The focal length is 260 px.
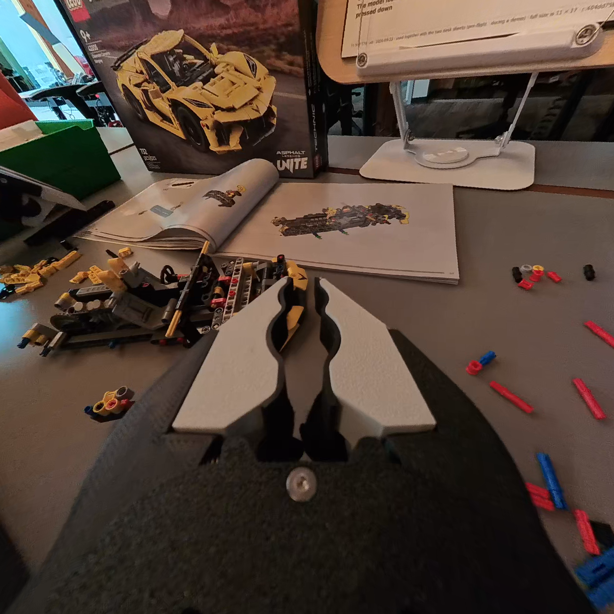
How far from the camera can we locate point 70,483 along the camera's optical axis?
0.163 metres

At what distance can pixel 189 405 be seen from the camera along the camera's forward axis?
0.069 meters

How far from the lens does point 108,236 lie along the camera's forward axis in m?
0.378

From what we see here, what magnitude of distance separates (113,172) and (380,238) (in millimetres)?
569

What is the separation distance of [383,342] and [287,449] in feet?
0.359

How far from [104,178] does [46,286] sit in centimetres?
31.9

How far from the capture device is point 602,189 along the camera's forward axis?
29.6cm

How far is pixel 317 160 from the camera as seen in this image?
0.411 m

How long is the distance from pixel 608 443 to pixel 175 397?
21.7 centimetres

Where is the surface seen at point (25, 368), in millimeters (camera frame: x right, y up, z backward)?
(-253, -55, -231)

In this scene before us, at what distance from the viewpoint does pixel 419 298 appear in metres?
0.226

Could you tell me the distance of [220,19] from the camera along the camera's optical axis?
319 mm

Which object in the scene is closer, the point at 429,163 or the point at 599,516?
the point at 599,516

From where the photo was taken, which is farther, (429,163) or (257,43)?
(429,163)

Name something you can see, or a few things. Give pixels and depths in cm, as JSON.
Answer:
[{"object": "single part-built chassis", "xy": [150, 305], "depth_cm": 22.9}]

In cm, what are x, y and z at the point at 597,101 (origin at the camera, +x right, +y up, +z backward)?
(228.9, 161.7, -202.7)

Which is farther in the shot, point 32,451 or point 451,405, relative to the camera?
point 32,451

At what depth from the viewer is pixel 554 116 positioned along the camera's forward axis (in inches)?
62.81
